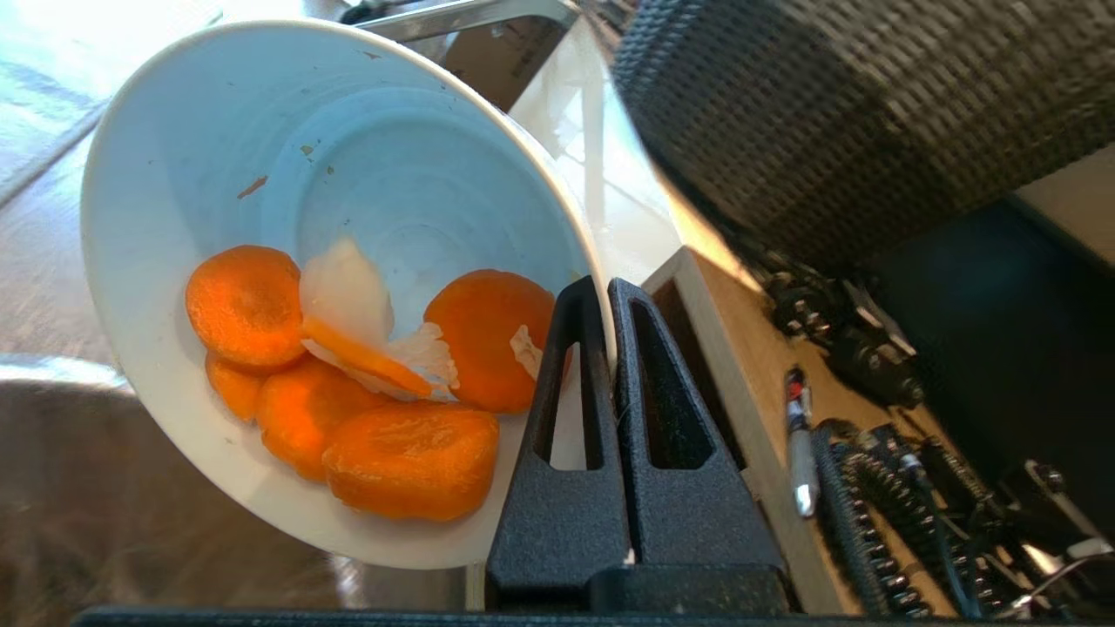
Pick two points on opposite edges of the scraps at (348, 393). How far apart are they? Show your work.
Real span: about 6.3 cm
Edge pixels: (328, 485), (376, 266)
Apparent span = sqrt((376 - 328)^2 + (485 - 266)^2) = 224 px
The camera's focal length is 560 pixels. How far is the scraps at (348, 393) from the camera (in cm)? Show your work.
Distance from the camera = focal length * real span / apparent span = 560 * 6.3 / 224 = 15.8 cm
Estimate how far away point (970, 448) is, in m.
0.620
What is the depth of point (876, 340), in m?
0.446
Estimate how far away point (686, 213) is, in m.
0.469
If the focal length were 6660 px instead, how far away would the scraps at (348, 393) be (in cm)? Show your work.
Distance from the camera = focal length * real span / apparent span = 6660 * 6.3 / 224 = 187.3 cm
